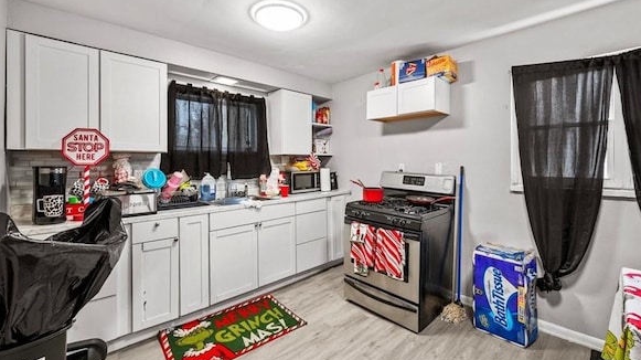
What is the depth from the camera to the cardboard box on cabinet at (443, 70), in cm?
264.6
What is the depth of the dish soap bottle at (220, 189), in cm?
315.4
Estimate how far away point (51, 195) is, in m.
1.88
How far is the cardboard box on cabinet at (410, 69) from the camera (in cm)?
277.0
